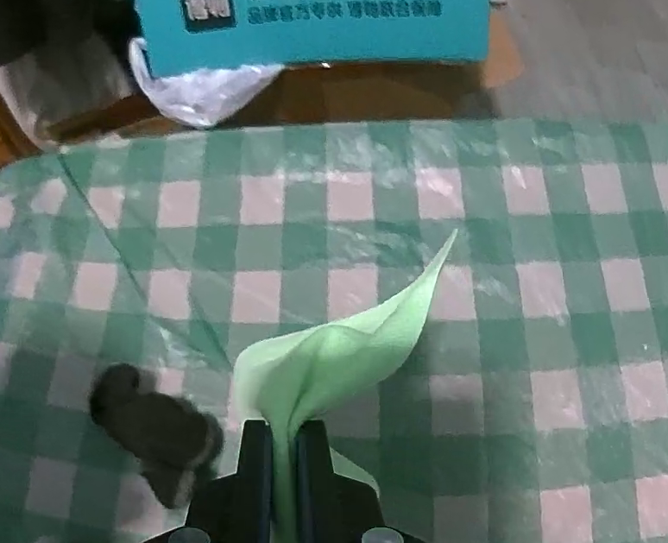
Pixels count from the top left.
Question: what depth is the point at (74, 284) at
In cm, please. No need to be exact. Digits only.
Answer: 33

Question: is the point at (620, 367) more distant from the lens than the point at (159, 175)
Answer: No.

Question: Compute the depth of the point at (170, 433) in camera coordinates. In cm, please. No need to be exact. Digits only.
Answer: 25

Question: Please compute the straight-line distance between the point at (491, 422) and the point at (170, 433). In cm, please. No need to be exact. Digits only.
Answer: 17

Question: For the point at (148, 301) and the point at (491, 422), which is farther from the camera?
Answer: point at (148, 301)

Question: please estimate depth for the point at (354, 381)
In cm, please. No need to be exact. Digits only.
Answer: 13

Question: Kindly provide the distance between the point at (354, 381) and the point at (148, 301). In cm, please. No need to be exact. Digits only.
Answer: 23

